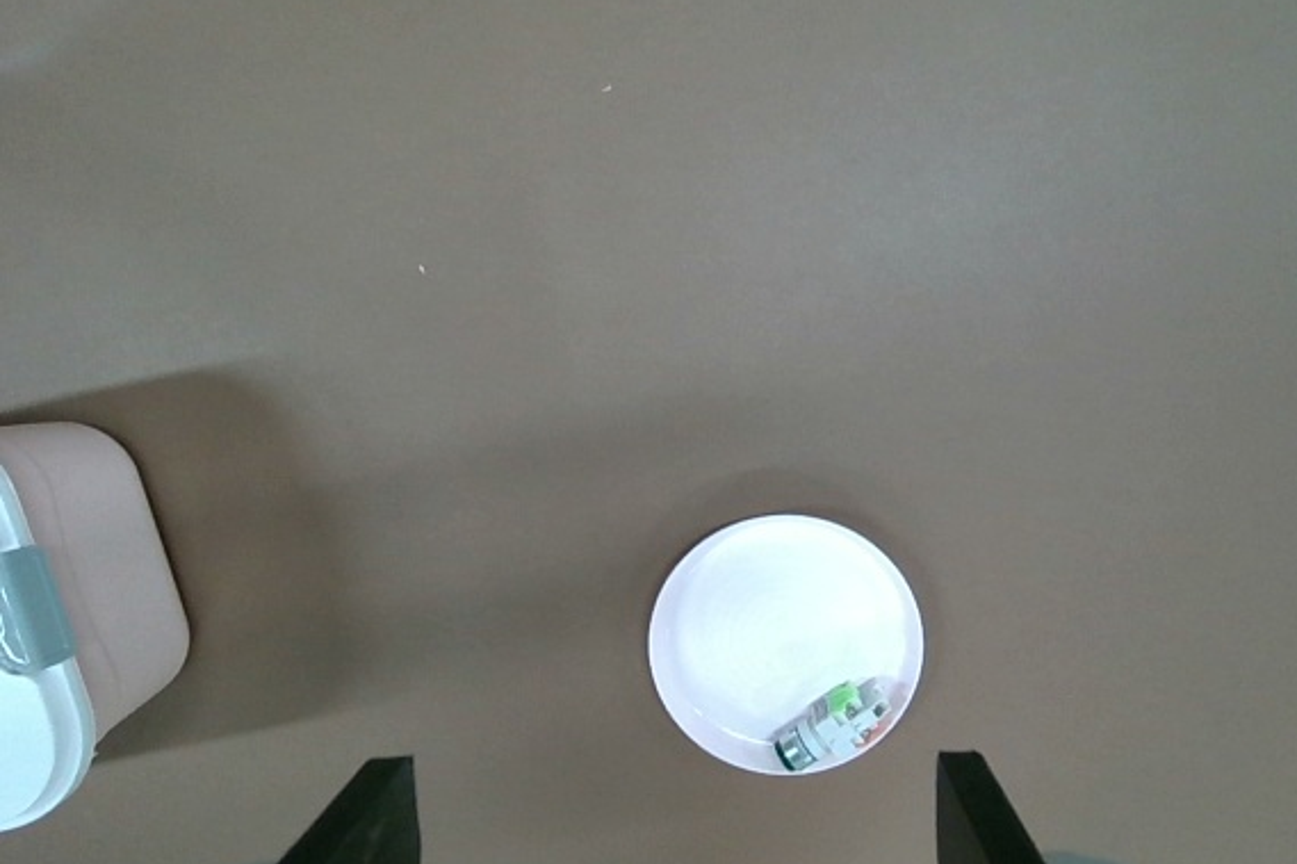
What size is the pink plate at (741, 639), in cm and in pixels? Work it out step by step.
Real size ≈ 18.0 cm
Opposite edges: (690, 549), (880, 739)
Size in the image = √((880 − 690)² + (739 − 549)²) = 269 px
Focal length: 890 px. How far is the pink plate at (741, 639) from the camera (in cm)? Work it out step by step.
Depth = focal length × real size / size in the image = 890 × 18.0 / 269 = 59.6 cm
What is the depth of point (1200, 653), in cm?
60.3
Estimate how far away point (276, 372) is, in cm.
59.0
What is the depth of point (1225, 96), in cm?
54.5
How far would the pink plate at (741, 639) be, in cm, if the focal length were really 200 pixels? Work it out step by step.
Depth = focal length × real size / size in the image = 200 × 18.0 / 269 = 13.4 cm
